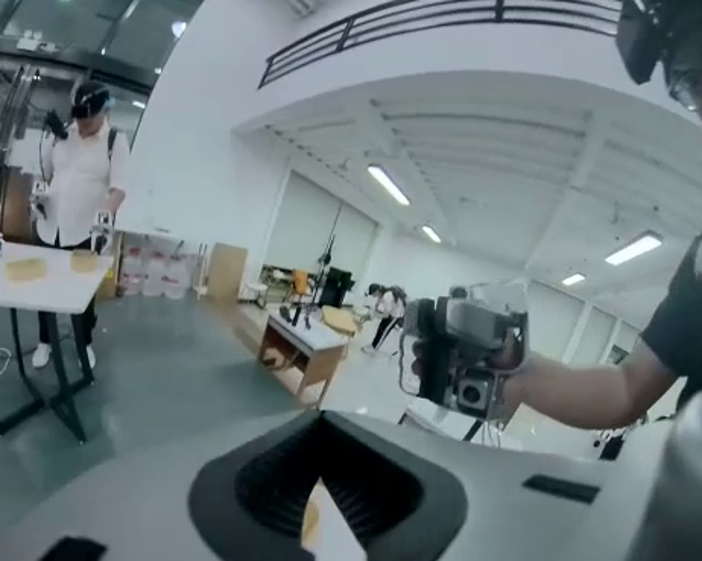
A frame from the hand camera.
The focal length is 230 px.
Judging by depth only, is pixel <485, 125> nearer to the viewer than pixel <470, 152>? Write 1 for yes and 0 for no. 1
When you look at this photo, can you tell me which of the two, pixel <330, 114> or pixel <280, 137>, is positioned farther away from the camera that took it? pixel <280, 137>
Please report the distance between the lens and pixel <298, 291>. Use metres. approximately 4.4 m
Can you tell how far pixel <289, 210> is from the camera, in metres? approximately 4.0 m
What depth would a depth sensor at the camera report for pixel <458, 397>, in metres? approximately 0.2 m
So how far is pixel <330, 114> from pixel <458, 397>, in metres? approximately 3.0 m
